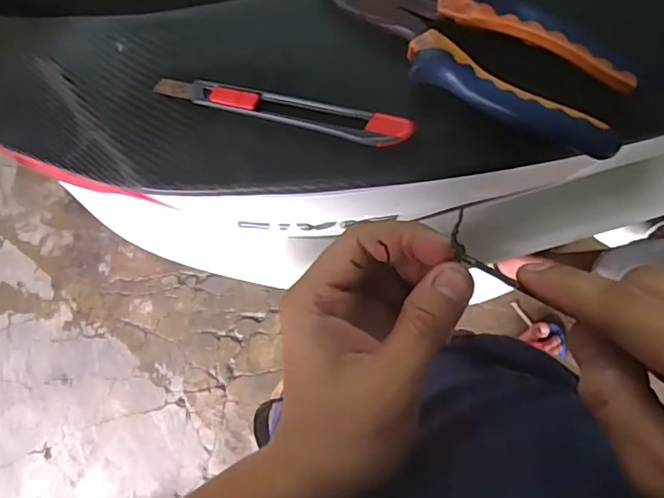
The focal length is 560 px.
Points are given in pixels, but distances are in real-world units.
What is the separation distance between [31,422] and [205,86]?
1502mm

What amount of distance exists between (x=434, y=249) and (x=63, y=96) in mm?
252

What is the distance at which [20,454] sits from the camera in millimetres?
1508

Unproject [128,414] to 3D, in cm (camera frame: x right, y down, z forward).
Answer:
(-54.0, 44.0, 146.9)

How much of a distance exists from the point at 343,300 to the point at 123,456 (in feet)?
4.71

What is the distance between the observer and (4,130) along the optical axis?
1.237 ft

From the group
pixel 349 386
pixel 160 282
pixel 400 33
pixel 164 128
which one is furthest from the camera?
pixel 160 282

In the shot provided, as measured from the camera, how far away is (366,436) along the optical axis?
0.24 meters

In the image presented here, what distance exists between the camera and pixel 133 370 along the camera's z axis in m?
1.47

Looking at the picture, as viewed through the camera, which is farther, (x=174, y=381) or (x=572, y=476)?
(x=174, y=381)

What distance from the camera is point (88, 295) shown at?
4.824 ft

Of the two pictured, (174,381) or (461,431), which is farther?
(174,381)

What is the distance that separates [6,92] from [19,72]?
0.075 ft

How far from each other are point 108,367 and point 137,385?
0.298 ft

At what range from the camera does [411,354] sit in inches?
9.49

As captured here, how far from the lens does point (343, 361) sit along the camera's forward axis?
251 mm

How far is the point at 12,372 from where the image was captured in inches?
58.80

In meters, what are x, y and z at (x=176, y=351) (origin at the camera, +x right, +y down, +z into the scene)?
(-0.408, 0.269, 1.452)

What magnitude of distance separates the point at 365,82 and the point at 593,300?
18.1 centimetres

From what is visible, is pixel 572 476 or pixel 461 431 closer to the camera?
pixel 572 476

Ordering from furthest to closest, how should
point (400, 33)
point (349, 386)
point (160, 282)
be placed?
point (160, 282)
point (400, 33)
point (349, 386)

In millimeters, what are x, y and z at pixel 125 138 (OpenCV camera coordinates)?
(-128, -68, 337)

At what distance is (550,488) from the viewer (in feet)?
0.87
